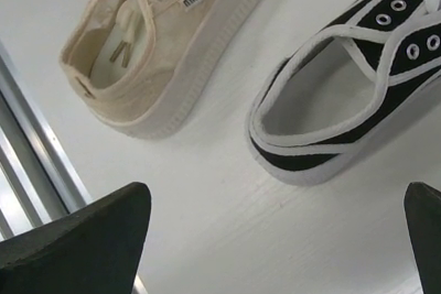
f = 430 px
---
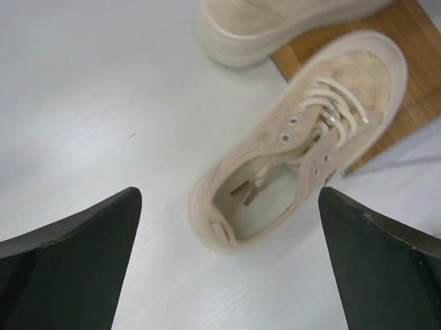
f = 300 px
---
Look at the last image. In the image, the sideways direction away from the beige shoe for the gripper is left.
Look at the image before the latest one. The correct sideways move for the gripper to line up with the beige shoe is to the left.
